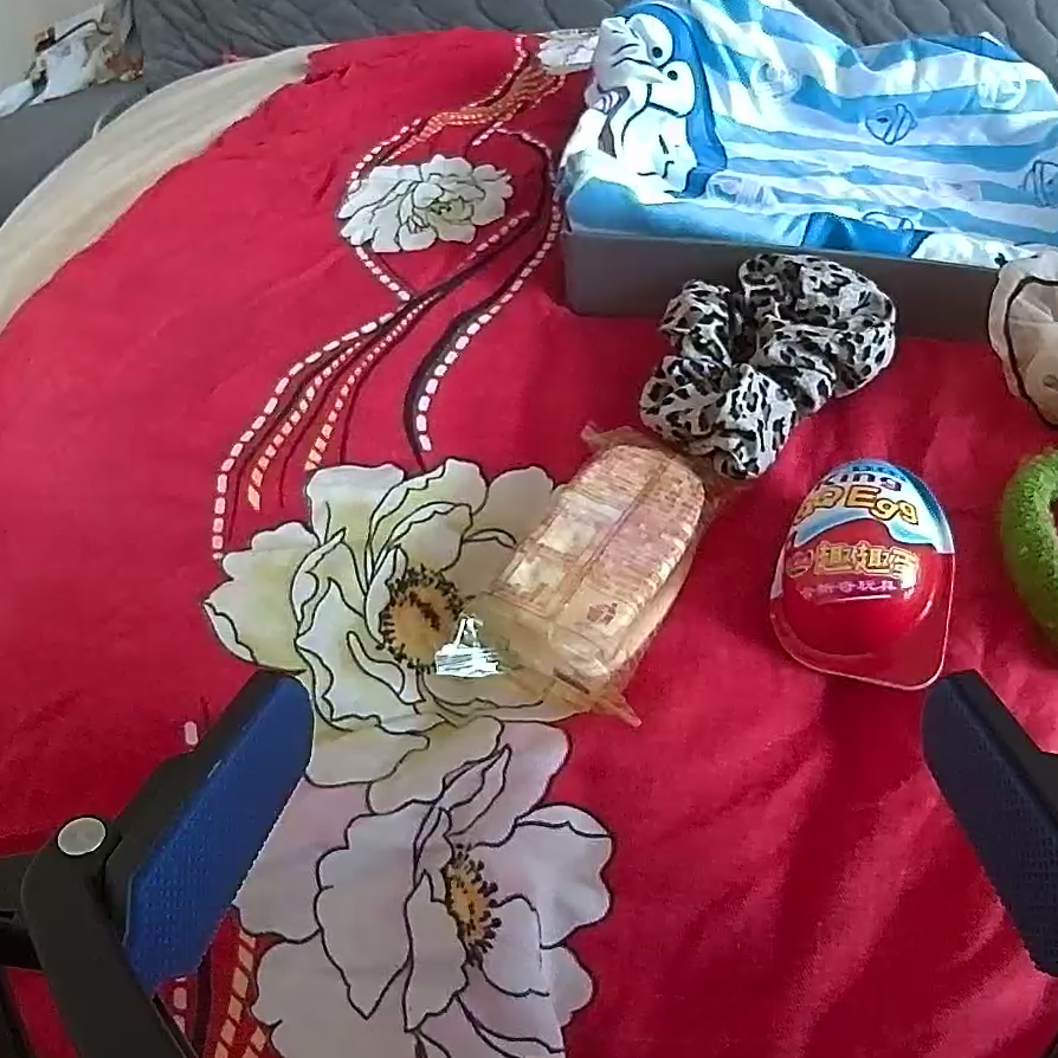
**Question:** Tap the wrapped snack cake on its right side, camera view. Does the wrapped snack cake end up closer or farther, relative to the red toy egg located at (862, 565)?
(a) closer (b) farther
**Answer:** b

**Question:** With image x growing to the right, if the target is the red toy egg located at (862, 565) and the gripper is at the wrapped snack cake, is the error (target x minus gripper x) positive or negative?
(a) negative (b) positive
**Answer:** b

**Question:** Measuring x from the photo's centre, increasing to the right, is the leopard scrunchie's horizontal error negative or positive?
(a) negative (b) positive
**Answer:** b

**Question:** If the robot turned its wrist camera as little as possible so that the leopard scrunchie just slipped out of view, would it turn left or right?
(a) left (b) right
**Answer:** a

